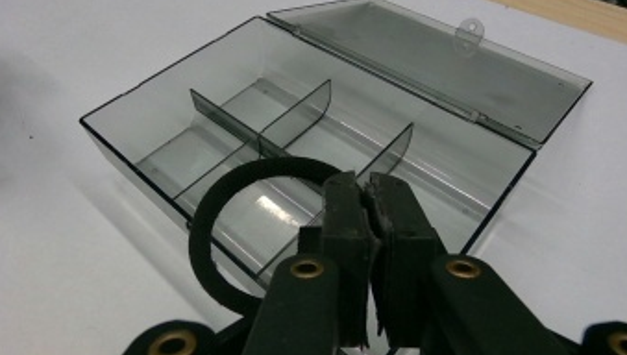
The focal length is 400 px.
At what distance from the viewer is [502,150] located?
188 millimetres

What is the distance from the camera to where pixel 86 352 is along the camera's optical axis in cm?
17.7

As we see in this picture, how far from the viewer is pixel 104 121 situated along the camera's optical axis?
0.21 meters

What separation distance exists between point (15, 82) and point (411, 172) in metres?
0.29

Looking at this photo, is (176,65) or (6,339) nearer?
(6,339)

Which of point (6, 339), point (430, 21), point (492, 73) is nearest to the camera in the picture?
point (6, 339)

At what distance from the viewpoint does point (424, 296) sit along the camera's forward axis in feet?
0.24

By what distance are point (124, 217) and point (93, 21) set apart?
0.22 meters

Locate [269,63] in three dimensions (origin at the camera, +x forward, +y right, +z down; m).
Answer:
(0.278, -0.030, -0.078)

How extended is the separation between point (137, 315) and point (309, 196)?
100mm

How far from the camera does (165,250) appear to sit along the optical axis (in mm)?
206

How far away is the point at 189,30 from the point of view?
33.0cm

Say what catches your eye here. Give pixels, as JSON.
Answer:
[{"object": "black rubber ring", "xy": [215, 230]}]

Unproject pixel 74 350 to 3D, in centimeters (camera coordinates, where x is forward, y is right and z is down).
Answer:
(17.8, -10.4, 7.6)

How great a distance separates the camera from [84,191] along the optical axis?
0.23m

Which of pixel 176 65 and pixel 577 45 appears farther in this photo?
pixel 577 45

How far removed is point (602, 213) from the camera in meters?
0.20

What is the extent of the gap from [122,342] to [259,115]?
14.9 centimetres
